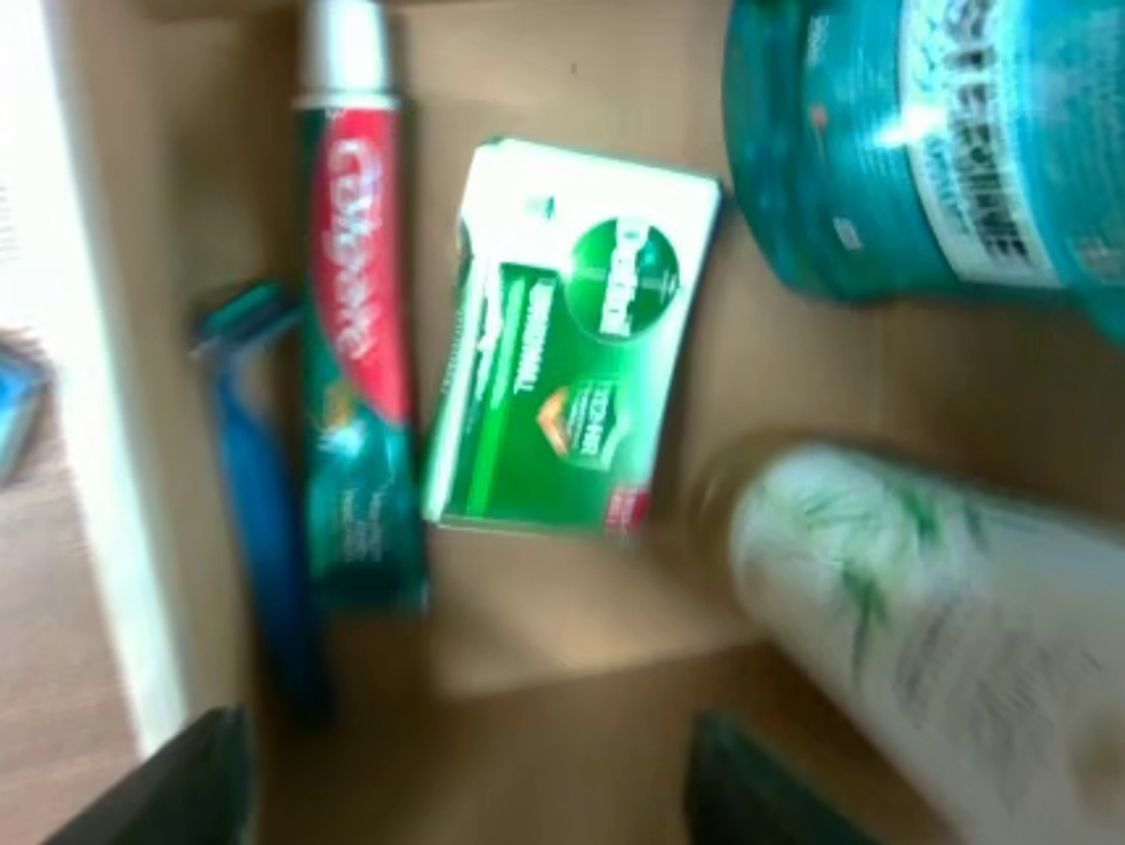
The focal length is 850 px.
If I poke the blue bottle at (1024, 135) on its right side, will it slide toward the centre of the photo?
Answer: Yes
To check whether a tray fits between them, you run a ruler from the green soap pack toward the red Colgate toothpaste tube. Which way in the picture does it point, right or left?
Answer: Left
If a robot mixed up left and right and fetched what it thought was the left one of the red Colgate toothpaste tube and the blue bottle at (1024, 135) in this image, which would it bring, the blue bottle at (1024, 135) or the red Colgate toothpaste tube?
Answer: The blue bottle
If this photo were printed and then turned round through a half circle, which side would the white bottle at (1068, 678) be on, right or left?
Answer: Left
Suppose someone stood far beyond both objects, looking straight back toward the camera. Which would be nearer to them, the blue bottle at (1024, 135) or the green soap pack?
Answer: The green soap pack
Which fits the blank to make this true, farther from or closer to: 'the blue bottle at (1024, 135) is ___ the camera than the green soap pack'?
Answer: Closer to
